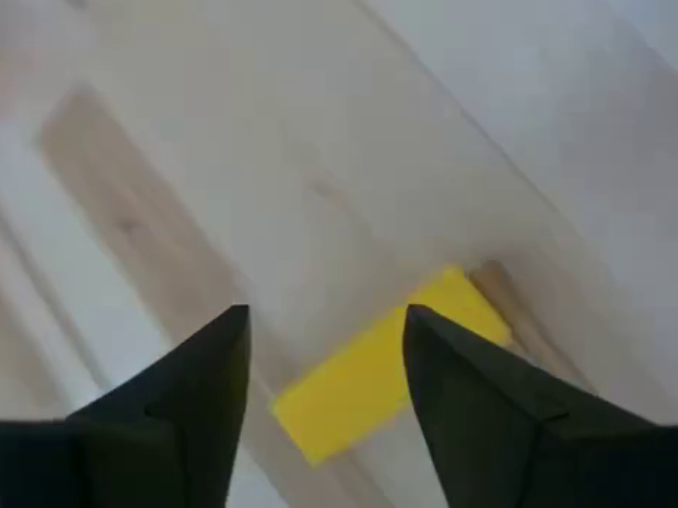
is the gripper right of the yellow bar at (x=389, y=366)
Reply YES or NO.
NO.

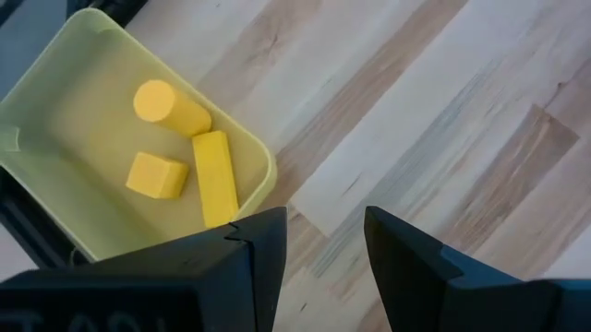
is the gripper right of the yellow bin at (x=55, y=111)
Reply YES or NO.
YES.

